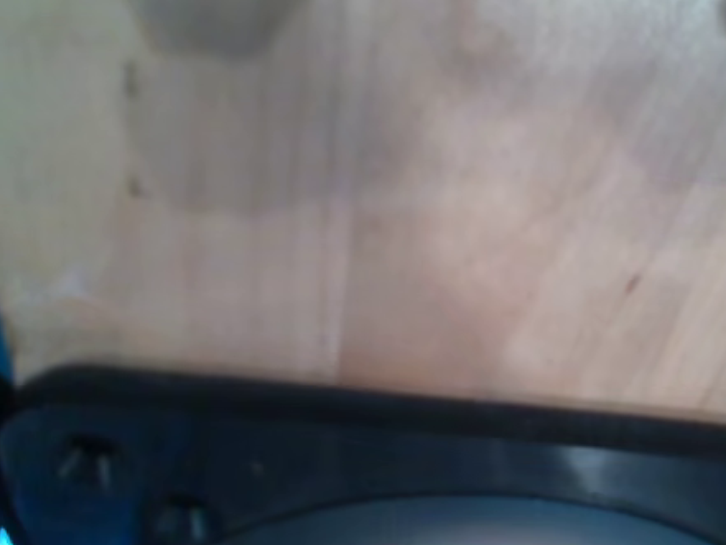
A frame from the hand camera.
estimated depth of the spot at (x=18, y=195): 0.118 meters
depth to the spot at (x=682, y=330): 0.128 meters
sensor-to-spot at (x=494, y=351) distance: 0.133 meters
the spot at (x=593, y=17) observed depth: 0.099 meters
true distance the spot at (x=13, y=7) to the spot at (x=593, y=17): 0.058 meters
additional distance the spot at (x=255, y=338) beyond the spot at (x=13, y=7): 0.031 meters
the spot at (x=246, y=315) to the spot at (x=18, y=195) dist: 0.031 meters
